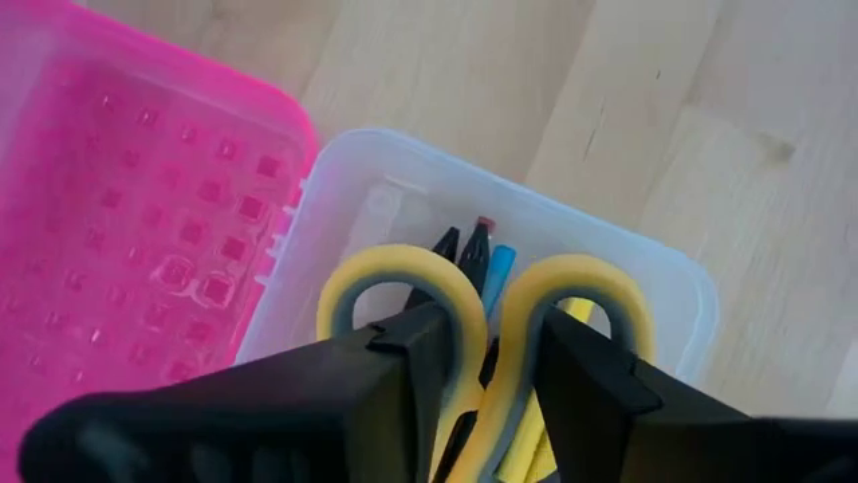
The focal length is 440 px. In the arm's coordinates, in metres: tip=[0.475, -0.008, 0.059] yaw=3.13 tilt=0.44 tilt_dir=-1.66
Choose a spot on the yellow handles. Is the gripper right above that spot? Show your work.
Yellow handles: pixel (503, 362)
Where the gripper would land: (473, 321)
Gap right in the picture ~ 0.006 m
Gap up in the picture ~ -0.009 m
Picture right, in the arm's axes = (cos(yaw), sin(yaw)) = (cos(3.13), sin(3.13)) = (-1.000, 0.012)
Picture up, in the arm's axes = (-sin(yaw), cos(yaw)) = (-0.012, -1.000)
Move = gap right * picture right + gap up * picture up = 0.006 * (-1.000, 0.012) + (-0.009) * (-0.012, -1.000) = (-0.006, 0.009) m
New position = tip + move = (0.475, -0.008) + (-0.006, 0.009) = (0.469, 0.001) m
Distance to move = sqrt((-0.006)**2 + 0.009**2) = 0.011 m
Lined up (within 0.02 m)? 0.011 < 0.02, so yes
